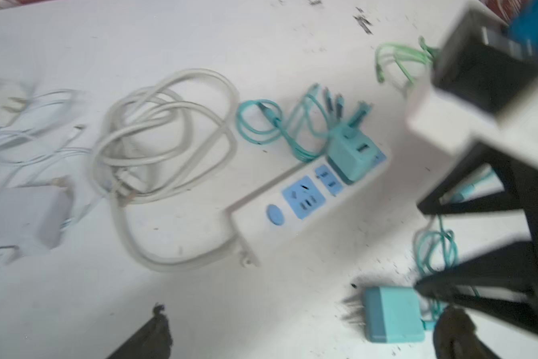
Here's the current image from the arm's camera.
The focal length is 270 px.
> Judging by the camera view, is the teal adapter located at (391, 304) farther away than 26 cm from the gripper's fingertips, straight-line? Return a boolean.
False
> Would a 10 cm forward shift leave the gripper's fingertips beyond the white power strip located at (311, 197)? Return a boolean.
False
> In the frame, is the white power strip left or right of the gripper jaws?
Right
